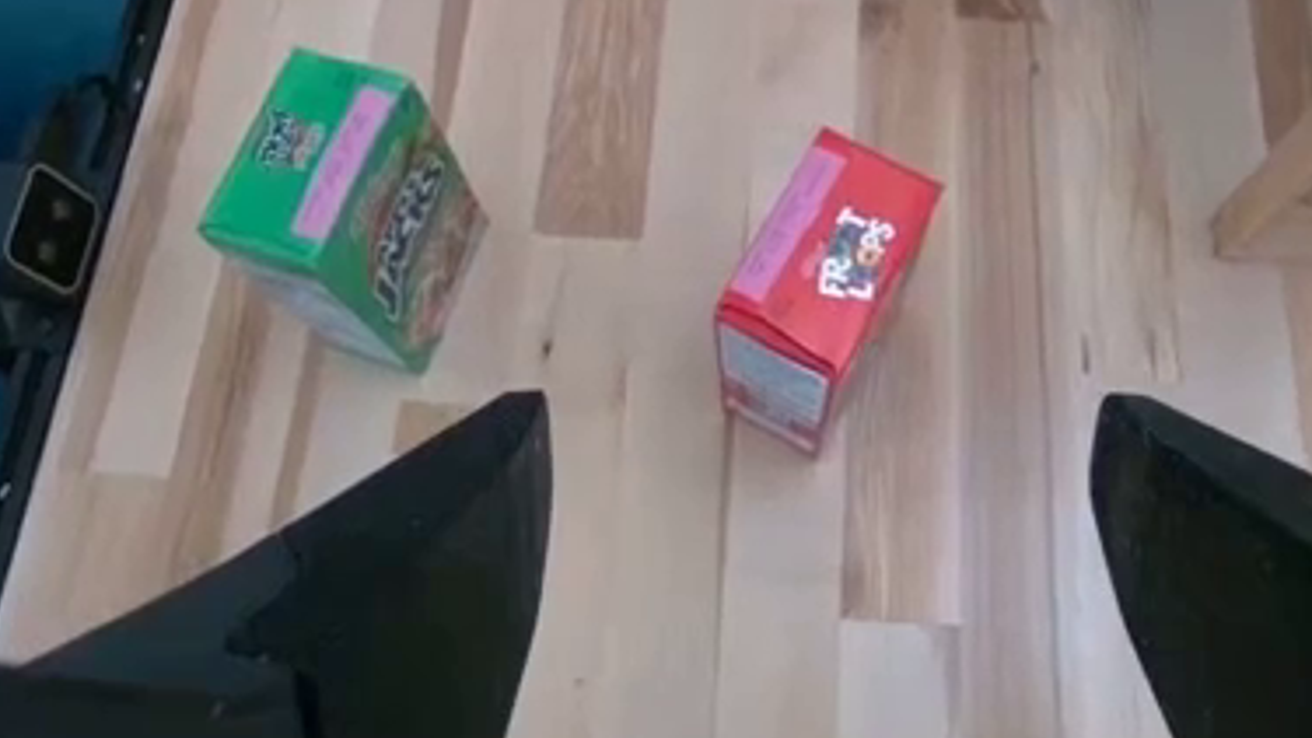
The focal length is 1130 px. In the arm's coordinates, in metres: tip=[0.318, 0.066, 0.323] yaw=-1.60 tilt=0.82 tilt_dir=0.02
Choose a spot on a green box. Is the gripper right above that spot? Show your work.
Green box: at (341, 215)
Spot straight below the gripper: (801, 709)
Gap right in the image ~ -0.143 m
Gap up in the image ~ 0.137 m
Image right, in the arm's axes = (cos(yaw), sin(yaw)) = (cos(-1.60), sin(-1.60)) = (-0.029, -1.000)
Image up, in the arm's axes = (-sin(yaw), cos(yaw)) = (1.000, -0.029)
Move = gap right * image right + gap up * image up = -0.143 * (-0.029, -1.000) + 0.137 * (1.000, -0.029) = (0.141, 0.139) m
New position = tip + move = (0.318, 0.066) + (0.141, 0.139) = (0.459, 0.205) m
Distance to move = sqrt(0.141**2 + 0.139**2) = 0.198 m
Lined up (within 0.02 m)? 0.198 >= 0.02, so no
